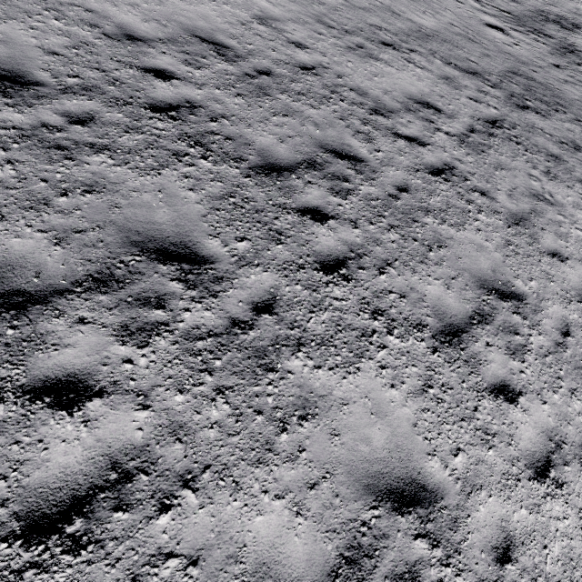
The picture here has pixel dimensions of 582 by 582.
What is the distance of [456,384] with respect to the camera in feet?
14.0

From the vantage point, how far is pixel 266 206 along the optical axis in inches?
188

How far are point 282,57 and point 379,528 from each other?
9.29 metres

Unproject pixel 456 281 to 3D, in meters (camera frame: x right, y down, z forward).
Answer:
(2.96, -0.17, 5.22)

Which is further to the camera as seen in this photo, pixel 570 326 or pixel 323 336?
pixel 570 326

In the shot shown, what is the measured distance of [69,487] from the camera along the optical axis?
8.51 feet

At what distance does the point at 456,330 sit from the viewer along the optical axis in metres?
4.73

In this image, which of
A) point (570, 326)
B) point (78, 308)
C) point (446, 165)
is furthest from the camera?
point (446, 165)

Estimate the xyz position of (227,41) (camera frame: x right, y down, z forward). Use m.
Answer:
(-1.47, -5.82, 6.78)

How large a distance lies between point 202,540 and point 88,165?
4.85 m

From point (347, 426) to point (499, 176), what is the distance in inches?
297

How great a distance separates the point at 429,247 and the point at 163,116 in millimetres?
5310

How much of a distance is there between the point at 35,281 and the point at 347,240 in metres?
4.25

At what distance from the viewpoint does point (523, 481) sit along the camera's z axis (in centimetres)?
394

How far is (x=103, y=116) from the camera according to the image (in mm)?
4680

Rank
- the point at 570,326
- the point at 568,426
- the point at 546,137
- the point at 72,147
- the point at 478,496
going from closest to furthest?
the point at 478,496
the point at 72,147
the point at 568,426
the point at 570,326
the point at 546,137

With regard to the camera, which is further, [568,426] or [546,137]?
[546,137]

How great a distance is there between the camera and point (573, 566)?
3.66m

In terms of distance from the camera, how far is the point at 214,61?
627 centimetres

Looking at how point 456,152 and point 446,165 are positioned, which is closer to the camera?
point 446,165

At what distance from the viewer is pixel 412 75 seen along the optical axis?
8.71 meters

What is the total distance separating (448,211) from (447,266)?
60.2 inches

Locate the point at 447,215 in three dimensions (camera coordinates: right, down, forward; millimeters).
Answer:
(3260, -1578, 6047)
